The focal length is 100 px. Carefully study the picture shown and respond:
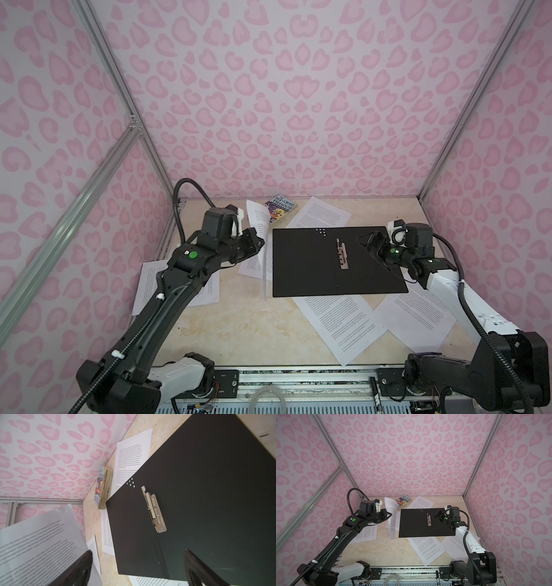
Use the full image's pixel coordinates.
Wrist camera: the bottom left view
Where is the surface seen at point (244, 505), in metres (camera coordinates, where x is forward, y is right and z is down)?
(0.152, 0.169, 0.008)

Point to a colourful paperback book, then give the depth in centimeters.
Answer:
(102, 488), 46.7 centimeters

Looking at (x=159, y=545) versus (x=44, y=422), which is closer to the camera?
(x=159, y=545)

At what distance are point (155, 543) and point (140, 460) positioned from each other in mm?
249

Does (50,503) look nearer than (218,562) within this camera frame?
No

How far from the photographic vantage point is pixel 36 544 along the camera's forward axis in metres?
0.184

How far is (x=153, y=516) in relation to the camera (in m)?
0.257

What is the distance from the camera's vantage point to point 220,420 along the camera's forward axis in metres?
0.177

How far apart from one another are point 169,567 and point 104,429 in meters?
0.508

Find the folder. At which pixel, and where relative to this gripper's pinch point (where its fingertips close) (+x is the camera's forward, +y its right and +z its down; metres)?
(209, 488), offset (0.091, 0.140, -0.071)

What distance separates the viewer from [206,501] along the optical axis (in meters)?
0.188

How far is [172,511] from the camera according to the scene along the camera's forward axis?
238 mm

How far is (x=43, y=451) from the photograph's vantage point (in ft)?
1.376

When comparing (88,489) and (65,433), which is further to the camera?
(88,489)

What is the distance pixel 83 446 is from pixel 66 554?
1.385 feet

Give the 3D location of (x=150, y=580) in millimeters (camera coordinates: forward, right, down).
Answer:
(281, 40, 220)

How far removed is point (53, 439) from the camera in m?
0.385

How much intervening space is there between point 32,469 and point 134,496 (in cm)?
54.9

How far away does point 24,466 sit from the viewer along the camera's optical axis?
458 millimetres
